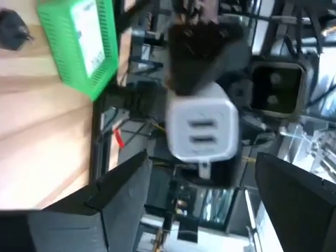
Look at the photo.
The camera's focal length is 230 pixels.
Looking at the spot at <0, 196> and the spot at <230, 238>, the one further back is the spot at <230, 238>.
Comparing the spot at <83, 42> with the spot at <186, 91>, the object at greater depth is the spot at <83, 42>.
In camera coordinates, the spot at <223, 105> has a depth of 0.104 m.
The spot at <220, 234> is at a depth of 4.295 m.
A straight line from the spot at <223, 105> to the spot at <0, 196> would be 0.343 m long.
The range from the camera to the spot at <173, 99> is 0.109 m.
